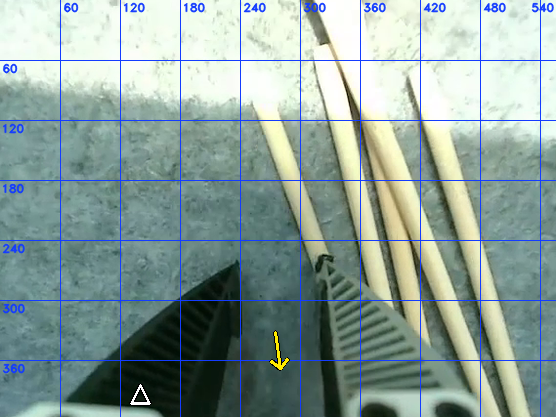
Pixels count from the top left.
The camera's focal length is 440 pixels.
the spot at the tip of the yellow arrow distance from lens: 13.9 cm
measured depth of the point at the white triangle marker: 8.4 cm
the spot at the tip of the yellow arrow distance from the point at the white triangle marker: 6.3 cm
